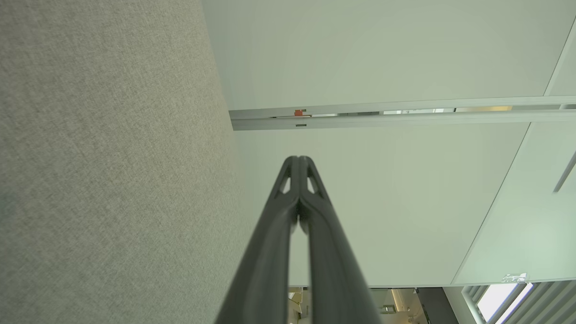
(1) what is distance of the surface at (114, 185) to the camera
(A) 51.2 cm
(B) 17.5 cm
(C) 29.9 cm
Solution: B
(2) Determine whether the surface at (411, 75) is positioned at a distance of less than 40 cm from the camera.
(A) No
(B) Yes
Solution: A
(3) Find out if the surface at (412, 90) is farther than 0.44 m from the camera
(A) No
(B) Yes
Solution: B
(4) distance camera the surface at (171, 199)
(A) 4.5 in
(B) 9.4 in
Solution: B
